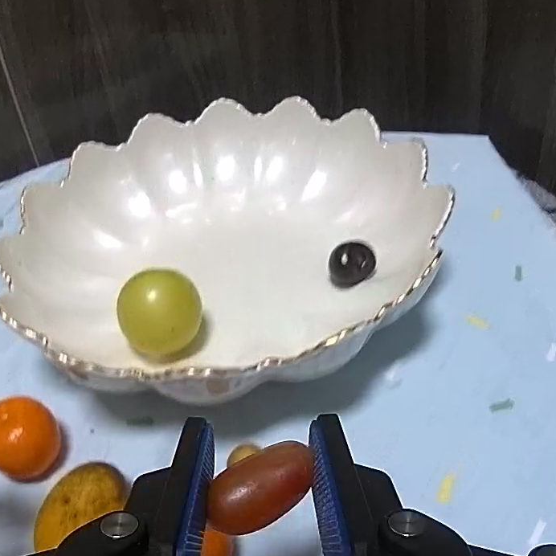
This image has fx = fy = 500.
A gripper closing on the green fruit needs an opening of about 46 millimetres.
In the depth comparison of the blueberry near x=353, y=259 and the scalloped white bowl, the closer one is the blueberry.
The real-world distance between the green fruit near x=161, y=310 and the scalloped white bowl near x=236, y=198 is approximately 164 millimetres.
